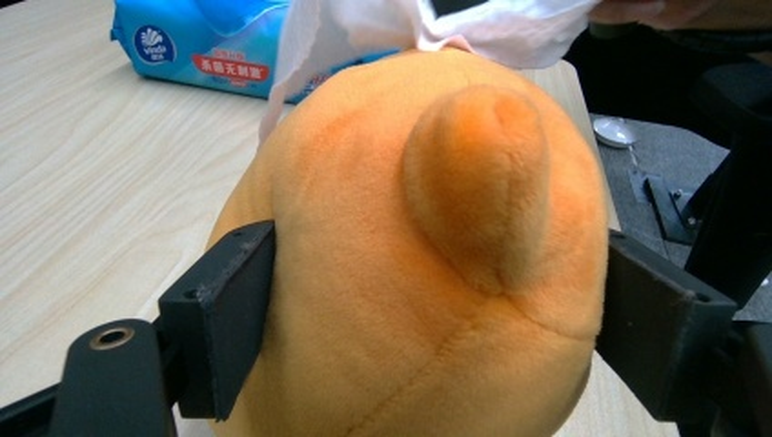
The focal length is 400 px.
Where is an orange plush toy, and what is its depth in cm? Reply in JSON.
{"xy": [421, 177], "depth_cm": 6.5}
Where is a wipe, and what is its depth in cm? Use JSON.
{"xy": [521, 31], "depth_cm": 11.7}
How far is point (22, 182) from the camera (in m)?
0.226
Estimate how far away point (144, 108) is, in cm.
29.0
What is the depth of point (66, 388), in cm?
4.9
